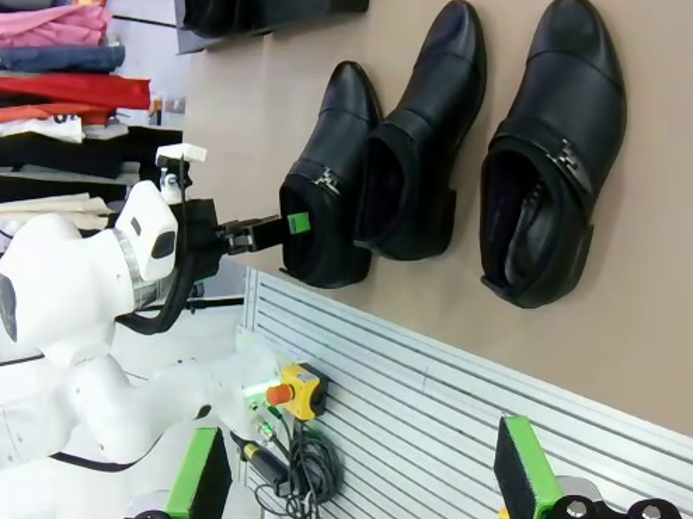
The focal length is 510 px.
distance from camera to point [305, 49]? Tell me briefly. The depth of point [305, 49] is 69.5 centimeters.
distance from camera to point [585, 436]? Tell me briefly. The depth of point [585, 436] is 53.5 centimeters.
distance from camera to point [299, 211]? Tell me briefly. The depth of point [299, 211] is 58.4 centimeters.
